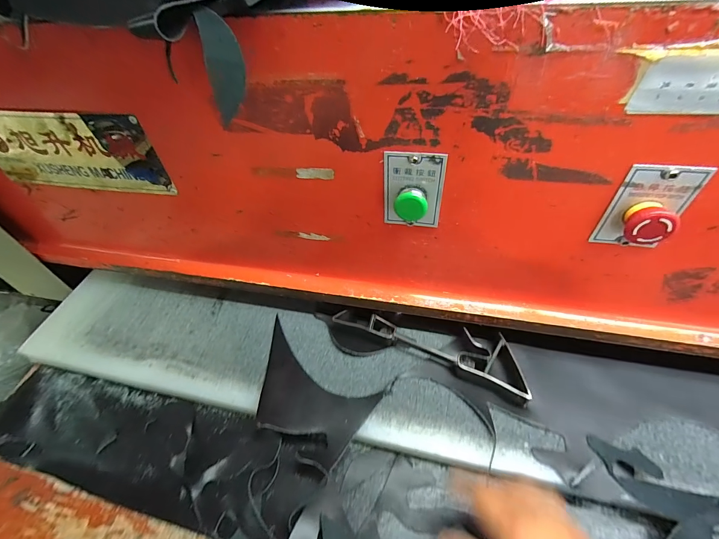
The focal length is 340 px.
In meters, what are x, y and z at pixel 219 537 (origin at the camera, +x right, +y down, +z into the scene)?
(-0.158, 0.301, 0.379)

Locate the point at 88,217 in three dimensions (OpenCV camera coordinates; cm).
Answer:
(-42.6, -8.1, 52.6)

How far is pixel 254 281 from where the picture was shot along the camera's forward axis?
51.4cm

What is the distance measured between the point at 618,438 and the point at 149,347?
25.45 inches

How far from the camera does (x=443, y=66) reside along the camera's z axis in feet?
0.865

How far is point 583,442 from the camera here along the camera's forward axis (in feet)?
1.335

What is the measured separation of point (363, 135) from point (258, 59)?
0.108 meters

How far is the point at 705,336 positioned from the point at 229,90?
1.895 feet

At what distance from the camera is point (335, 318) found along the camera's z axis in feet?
1.661

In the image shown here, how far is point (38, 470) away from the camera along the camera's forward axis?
42.8 centimetres

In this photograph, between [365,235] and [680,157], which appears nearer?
[680,157]

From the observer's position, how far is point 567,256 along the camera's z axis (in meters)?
0.379

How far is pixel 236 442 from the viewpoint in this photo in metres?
0.451

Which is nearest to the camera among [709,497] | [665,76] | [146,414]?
[665,76]

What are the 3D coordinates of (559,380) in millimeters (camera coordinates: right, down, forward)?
(272, 150, 467)

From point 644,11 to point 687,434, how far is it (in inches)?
18.01

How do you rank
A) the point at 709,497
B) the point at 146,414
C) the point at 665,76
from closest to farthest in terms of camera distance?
the point at 665,76, the point at 709,497, the point at 146,414

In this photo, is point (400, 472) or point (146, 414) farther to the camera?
point (146, 414)

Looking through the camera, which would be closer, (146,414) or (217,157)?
(217,157)

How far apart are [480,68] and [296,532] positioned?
1.587 ft

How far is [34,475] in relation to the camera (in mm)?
421

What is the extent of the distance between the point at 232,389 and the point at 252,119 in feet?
1.161

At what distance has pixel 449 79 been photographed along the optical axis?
269 millimetres
